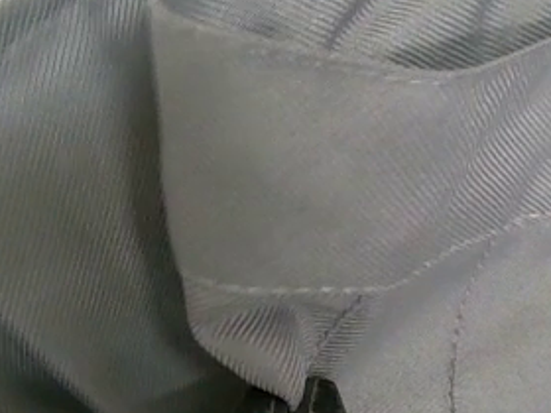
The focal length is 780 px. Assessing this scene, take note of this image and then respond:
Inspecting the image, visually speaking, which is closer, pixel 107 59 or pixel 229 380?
pixel 107 59

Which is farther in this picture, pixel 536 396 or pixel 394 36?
pixel 536 396

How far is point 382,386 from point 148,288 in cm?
5.9

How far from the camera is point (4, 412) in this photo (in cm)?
14.5

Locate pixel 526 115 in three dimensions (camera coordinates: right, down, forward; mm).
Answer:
(56, -20, 173)

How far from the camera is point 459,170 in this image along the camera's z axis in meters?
0.167

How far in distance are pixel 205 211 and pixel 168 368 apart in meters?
0.034

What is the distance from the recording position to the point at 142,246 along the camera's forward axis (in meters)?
0.149

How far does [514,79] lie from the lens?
0.170 meters

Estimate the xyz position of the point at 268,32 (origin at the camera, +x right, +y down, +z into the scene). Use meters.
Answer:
(-0.001, -0.031, 0.147)

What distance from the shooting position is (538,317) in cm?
18.6

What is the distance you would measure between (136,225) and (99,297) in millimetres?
16

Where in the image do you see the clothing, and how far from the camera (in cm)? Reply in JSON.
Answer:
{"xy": [538, 264], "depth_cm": 18.4}

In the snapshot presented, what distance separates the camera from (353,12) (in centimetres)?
15.4

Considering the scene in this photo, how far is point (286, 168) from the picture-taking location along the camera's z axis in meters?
0.152

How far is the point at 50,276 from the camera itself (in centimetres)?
14.3

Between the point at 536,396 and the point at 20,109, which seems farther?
the point at 536,396
